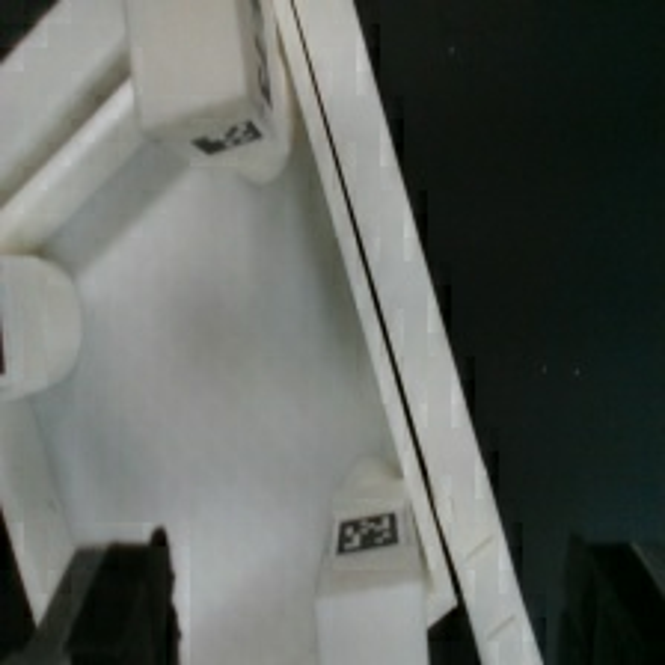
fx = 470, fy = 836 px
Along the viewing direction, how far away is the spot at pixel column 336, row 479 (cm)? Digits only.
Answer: 22
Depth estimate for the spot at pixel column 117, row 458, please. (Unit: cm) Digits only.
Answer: 23
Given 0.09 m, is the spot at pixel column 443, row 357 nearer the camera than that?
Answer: No
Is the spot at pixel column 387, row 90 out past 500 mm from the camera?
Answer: No
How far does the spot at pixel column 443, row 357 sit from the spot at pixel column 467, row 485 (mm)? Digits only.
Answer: 31
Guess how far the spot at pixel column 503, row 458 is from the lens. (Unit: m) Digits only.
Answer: 0.22
